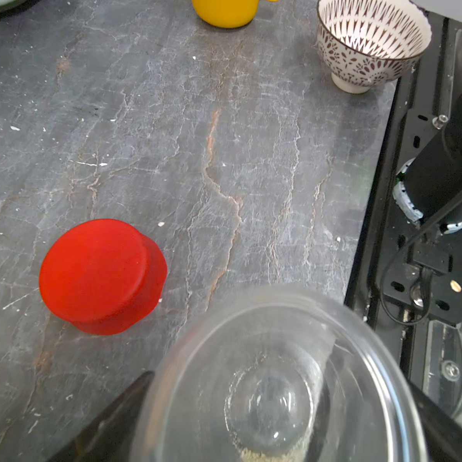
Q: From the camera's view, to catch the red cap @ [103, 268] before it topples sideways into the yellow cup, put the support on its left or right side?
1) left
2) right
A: 2
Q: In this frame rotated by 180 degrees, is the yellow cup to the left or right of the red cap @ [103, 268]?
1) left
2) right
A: 1
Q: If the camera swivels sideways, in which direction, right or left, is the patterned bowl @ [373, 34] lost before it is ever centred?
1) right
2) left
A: 2
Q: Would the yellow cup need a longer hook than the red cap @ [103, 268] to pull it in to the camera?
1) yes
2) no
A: 1
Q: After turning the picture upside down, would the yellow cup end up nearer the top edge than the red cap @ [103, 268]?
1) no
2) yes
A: 1
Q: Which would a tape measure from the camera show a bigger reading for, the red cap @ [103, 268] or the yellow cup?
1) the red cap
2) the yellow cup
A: 2
